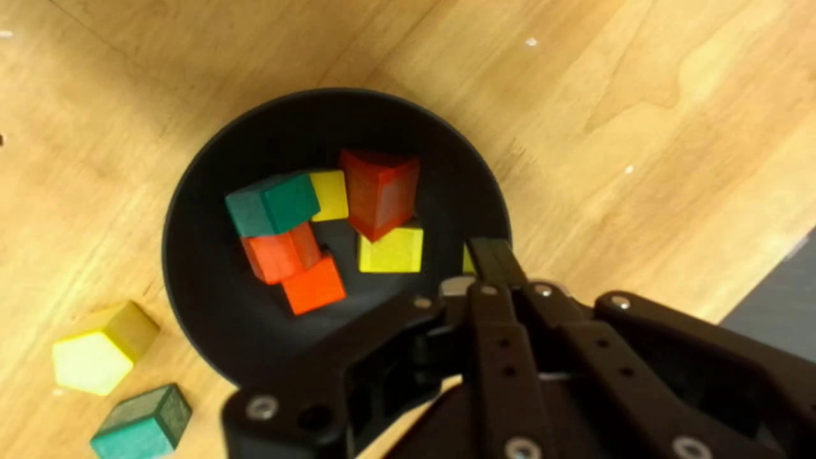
<question>The yellow-green block at pixel x=389, y=255 — how long is it? No need to be exact. Answer in a sentence.</question>
<answer>At full length, the yellow-green block at pixel x=389, y=255 measures close to 4 cm.</answer>
<question>Can you estimate how wide the red block at pixel x=380, y=174 actually is? No need to be exact. Answer in a sentence.</question>
<answer>Measured across, the red block at pixel x=380, y=174 comes to 4 cm.</answer>
<question>depth check: the yellow-green block at pixel x=389, y=255 vs the red block at pixel x=380, y=174, which is farther
Answer in a sentence.</question>
<answer>Between the red block at pixel x=380, y=174 and the yellow-green block at pixel x=389, y=255, the one that lies farther from the camera is the yellow-green block.</answer>
<question>Can you estimate how long the teal cube at pixel x=276, y=203 is? No need to be exact. Answer in a sentence.</question>
<answer>Measured end to end, the teal cube at pixel x=276, y=203 is approximately 4 cm.</answer>
<question>width of the teal cube at pixel x=276, y=203? No need to be exact. Answer in a sentence.</question>
<answer>Side to side, the width of the teal cube at pixel x=276, y=203 is about 3 cm.</answer>
